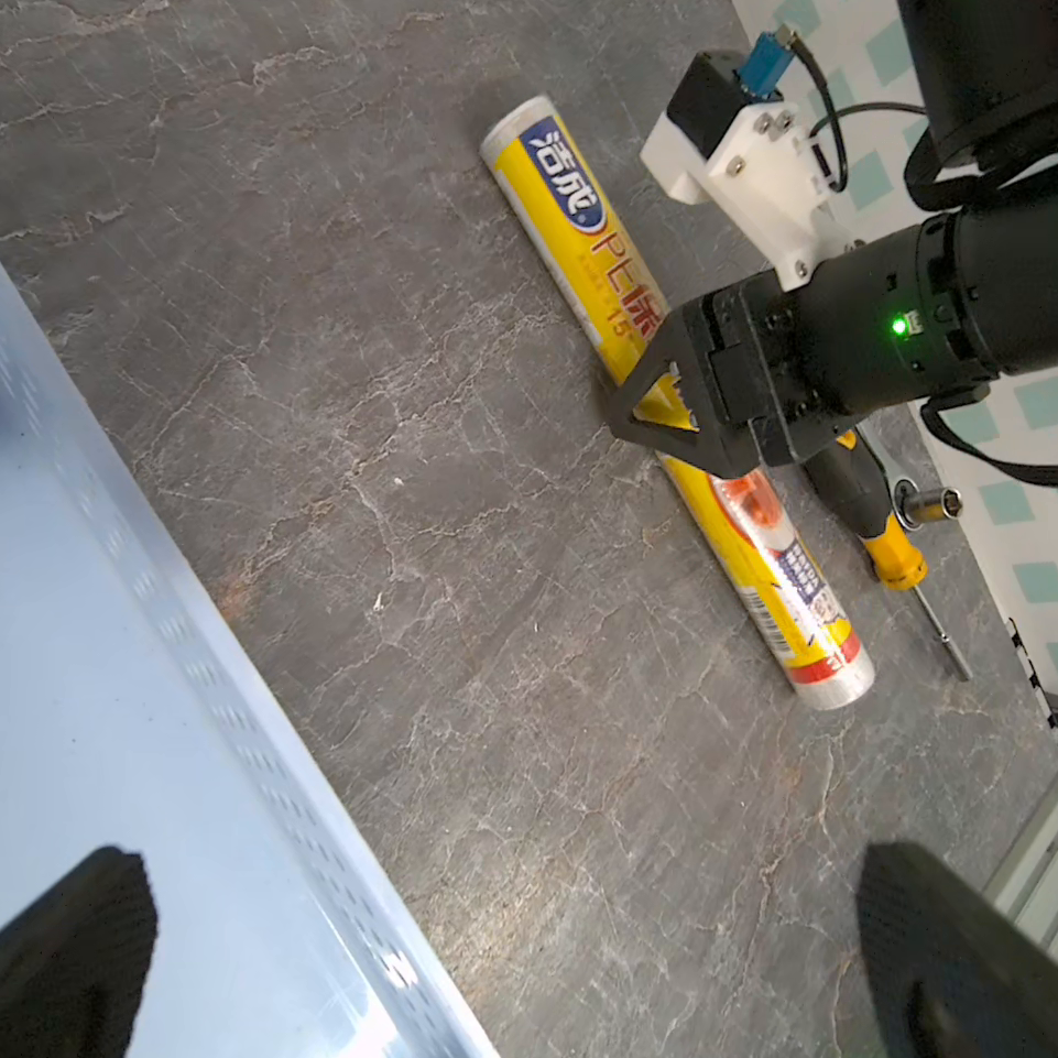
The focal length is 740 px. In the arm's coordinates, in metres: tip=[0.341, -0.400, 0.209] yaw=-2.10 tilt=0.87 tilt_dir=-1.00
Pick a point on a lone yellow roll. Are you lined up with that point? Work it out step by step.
Lone yellow roll: at (570, 213)
Going straight down, the gripper lands at: (286, 798)
Error right in the image ≈ 0.123 m
Error up in the image ≈ 0.227 m
Image right, in the arm's axes = (cos(yaw), sin(yaw)) = (cos(-2.10), sin(-2.10)) = (-0.505, -0.863)
Image up, in the arm's axes = (-sin(yaw), cos(yaw)) = (0.863, -0.505)
Move = error right * image right + error up * image up = 0.123 * (-0.505, -0.863) + 0.227 * (0.863, -0.505) = (0.134, -0.221) m
Goal = tip + move = (0.341, -0.400) + (0.134, -0.221) = (0.475, -0.621) m
Distance to move = sqrt(0.134^2 + (-0.221)^2) = 0.258 m
Lined up (within 0.02 m)? 0.258 >= 0.02, so no
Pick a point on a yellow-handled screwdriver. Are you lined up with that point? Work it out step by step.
Yellow-handled screwdriver: at (879, 532)
Going straight down, the gripper lands at: (286, 798)
Error right in the image ≈ 0.323 m
Error up in the image ≈ 0.105 m
Image right, in the arm's axes = (cos(yaw), sin(yaw)) = (cos(-2.10), sin(-2.10)) = (-0.505, -0.863)
Image up, in the arm's axes = (-sin(yaw), cos(yaw)) = (0.863, -0.505)
Move = error right * image right + error up * image up = 0.323 * (-0.505, -0.863) + 0.105 * (0.863, -0.505) = (-0.073, -0.332) m
Goal = tip + move = (0.341, -0.400) + (-0.073, -0.332) = (0.268, -0.732) m
Distance to move = sqrt((-0.073)^2 + (-0.332)^2) = 0.340 m
Lined up (within 0.02 m)? 0.340 >= 0.02, so no
